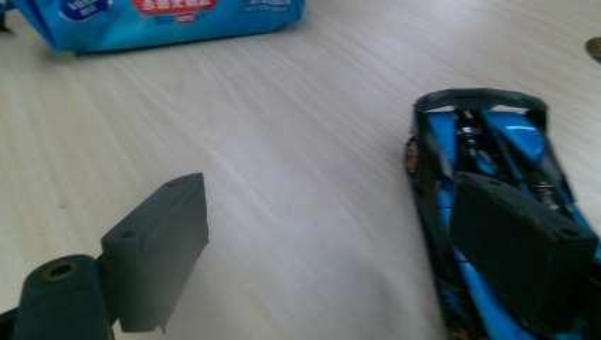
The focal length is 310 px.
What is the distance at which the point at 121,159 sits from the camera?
0.18 meters

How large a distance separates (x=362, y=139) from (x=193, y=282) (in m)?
0.12

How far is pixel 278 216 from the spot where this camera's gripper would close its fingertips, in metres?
0.05

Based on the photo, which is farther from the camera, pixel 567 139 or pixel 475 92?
pixel 567 139

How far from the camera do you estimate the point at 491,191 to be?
7.7 centimetres

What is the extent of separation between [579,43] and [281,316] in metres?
0.30

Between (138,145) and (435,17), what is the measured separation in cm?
25.4

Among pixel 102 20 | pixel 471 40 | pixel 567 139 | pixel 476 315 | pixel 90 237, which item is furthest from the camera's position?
pixel 471 40

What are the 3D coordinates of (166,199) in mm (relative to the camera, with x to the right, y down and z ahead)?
(-33, 7, 77)

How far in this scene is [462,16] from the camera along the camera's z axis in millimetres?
263

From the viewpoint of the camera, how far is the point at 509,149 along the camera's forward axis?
0.14 m

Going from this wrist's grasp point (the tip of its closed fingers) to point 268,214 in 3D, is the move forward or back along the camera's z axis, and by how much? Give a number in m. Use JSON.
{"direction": "forward", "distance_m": 0.044}

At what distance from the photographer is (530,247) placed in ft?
0.21

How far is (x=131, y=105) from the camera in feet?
0.66

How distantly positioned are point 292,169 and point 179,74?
0.12 metres

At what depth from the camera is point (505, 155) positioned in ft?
0.47

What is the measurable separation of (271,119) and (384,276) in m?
0.11

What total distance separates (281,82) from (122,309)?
177 millimetres

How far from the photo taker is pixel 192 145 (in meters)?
0.18

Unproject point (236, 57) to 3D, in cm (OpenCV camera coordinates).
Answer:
(-4.8, -8.4, 23.0)

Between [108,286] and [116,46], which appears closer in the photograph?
[108,286]

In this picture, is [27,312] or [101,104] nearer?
[27,312]

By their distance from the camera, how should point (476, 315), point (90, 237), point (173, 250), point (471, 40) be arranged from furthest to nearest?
1. point (471, 40)
2. point (90, 237)
3. point (476, 315)
4. point (173, 250)

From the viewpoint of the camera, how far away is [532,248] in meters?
0.07

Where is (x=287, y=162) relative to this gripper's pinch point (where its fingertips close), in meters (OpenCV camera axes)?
(-0.016, -0.011, 0.063)

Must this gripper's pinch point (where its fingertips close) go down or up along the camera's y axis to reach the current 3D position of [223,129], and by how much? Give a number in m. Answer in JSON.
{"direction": "up", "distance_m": 0.031}

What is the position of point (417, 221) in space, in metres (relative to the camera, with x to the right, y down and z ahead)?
(0.059, 0.026, 0.154)
